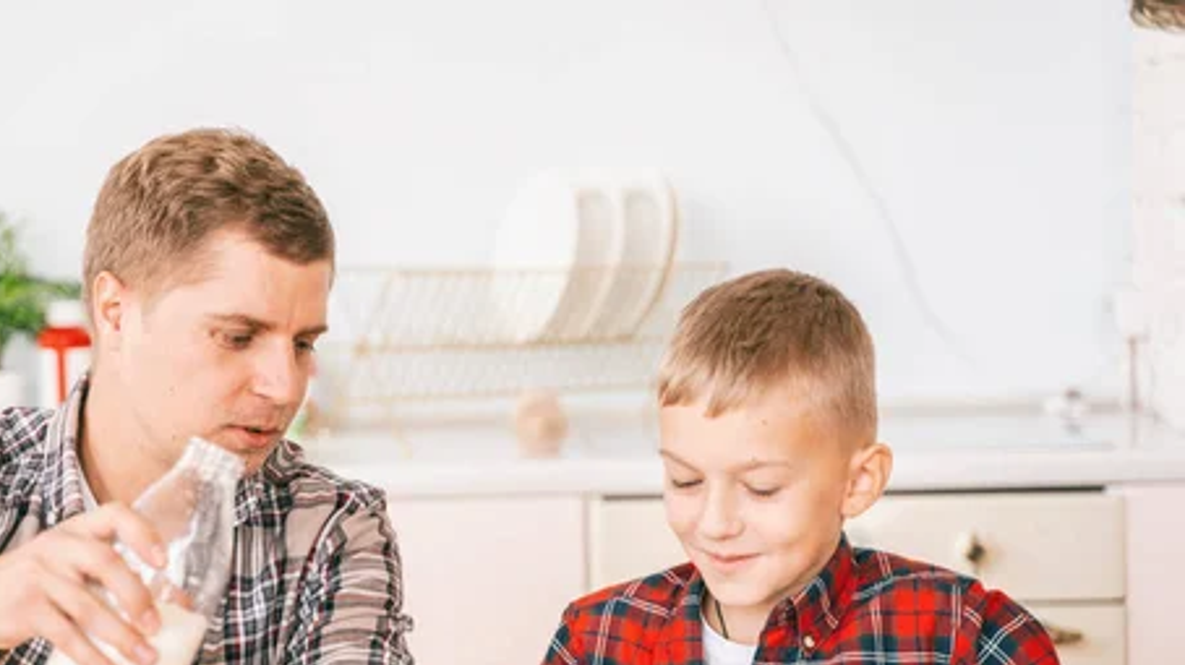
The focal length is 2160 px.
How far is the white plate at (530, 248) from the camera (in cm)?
335.0
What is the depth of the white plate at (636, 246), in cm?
334.6
